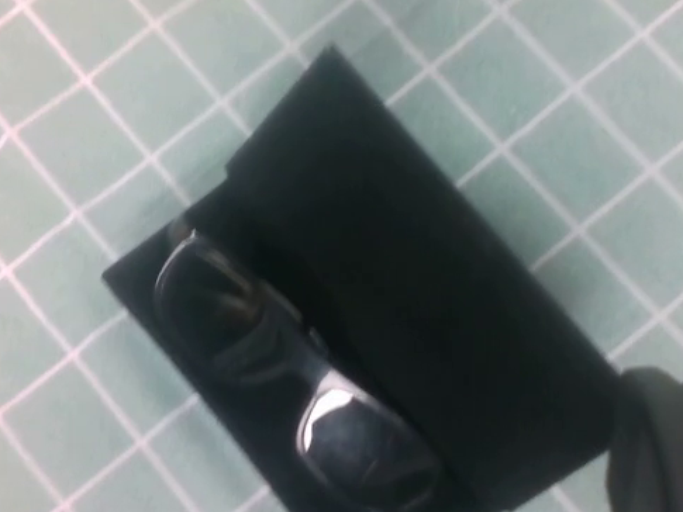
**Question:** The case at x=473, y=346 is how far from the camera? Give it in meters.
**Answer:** About 0.298 meters.

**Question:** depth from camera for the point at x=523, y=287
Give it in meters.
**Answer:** About 0.289 meters.

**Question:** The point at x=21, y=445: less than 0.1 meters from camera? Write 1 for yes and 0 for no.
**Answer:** 0

